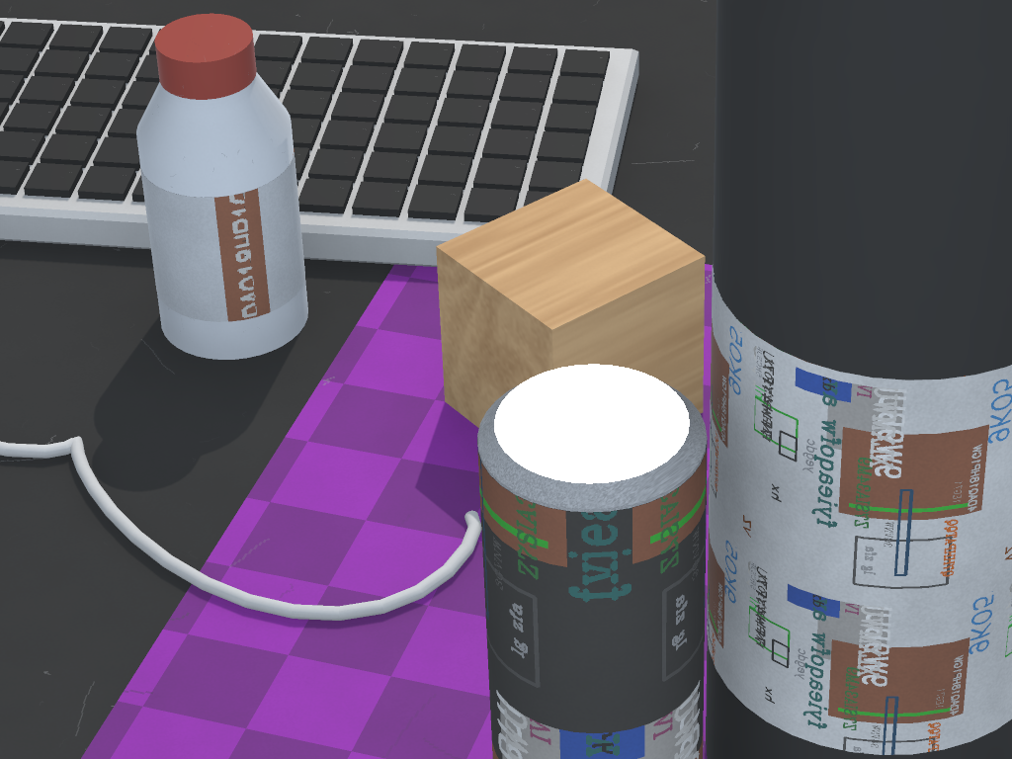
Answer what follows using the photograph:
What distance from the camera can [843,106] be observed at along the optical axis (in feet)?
1.89

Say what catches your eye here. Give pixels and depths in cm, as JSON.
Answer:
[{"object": "bottle", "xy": [220, 195], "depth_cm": 85.4}]

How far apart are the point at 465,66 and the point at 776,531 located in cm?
38.4

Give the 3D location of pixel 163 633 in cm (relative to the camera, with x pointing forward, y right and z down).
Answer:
(78.6, -9.7, 7.2)

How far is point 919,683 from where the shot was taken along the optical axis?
668 millimetres

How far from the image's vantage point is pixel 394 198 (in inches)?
36.71

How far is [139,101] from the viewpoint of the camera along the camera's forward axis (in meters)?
0.99

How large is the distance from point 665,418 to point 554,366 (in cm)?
16.9

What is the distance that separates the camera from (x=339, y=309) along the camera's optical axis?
912mm

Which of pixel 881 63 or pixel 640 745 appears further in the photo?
pixel 640 745

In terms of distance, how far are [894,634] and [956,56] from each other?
156mm

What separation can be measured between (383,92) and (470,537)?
23.6cm

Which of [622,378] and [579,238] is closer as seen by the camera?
[622,378]

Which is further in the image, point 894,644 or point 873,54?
point 894,644

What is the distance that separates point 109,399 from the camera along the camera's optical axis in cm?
87.7

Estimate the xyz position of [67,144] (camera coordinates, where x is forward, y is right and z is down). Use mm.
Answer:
(966, -153, -82)

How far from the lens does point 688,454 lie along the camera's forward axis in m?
0.63

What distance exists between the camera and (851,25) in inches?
22.43
